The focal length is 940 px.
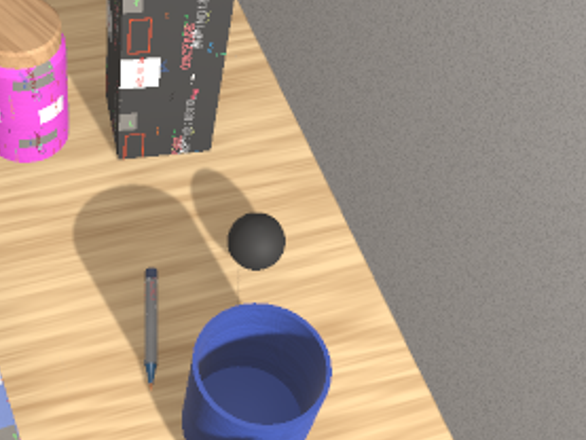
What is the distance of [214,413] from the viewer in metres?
0.504

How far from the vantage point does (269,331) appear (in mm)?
563

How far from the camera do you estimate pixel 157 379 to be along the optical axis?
592 mm

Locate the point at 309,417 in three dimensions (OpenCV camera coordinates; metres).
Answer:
(0.009, 0.108, 0.512)

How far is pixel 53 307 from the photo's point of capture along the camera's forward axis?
608 mm

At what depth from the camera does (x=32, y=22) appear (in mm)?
600

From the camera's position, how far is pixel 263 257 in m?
0.626

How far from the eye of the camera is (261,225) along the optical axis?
626 millimetres

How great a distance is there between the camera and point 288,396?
1.958 feet

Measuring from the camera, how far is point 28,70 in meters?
0.597
